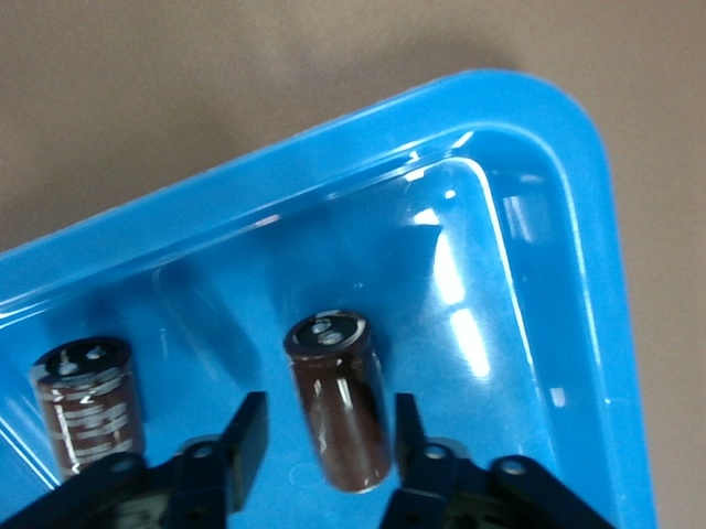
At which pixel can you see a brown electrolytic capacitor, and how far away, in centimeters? (341, 399), 13.7 centimetres
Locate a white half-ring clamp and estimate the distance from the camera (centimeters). not in the image
